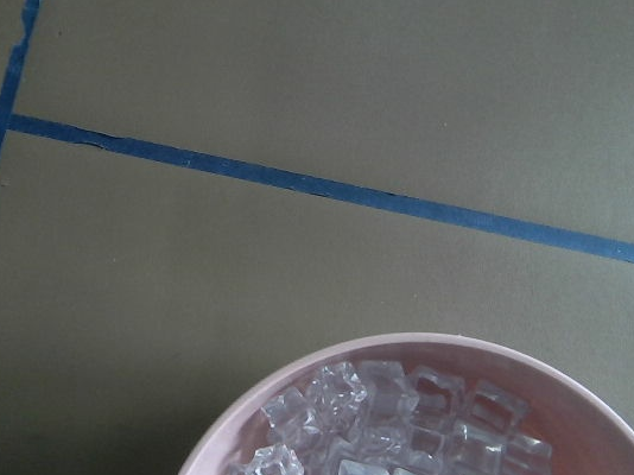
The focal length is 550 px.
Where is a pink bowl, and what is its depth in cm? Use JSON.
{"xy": [601, 456], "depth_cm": 22.0}
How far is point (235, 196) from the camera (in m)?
0.310
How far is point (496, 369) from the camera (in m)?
0.224
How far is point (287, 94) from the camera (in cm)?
31.3
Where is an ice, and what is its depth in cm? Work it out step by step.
Location: (498, 410)
Edges: (468, 397), (519, 422)
Size in the image = √((519 - 468)² + (422 - 397)²) = 57 px
True size ≈ 2.5 cm
Depth = focal length · true size / size in the image = 550 · 2.5 / 57 = 24.1 cm
